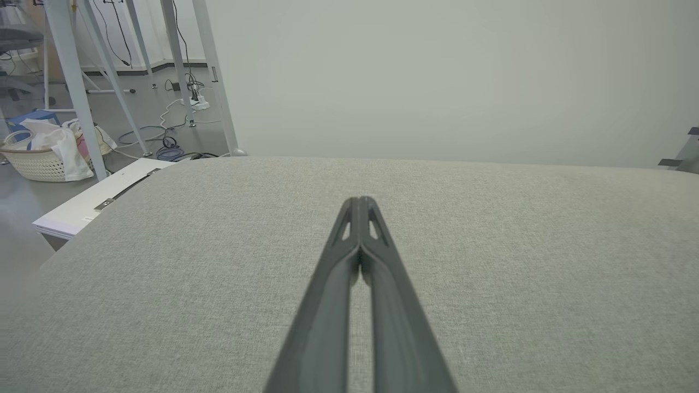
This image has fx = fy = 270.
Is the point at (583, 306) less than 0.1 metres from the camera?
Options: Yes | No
No
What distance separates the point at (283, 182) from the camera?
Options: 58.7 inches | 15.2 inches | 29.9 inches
15.2 inches
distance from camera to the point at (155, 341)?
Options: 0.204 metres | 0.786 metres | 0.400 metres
0.204 metres
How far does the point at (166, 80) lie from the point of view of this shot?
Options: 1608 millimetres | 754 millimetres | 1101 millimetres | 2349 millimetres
2349 millimetres
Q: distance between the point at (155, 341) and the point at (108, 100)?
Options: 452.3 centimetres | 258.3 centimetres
258.3 centimetres
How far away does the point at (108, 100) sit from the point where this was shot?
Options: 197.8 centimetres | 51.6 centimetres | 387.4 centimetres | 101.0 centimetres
197.8 centimetres
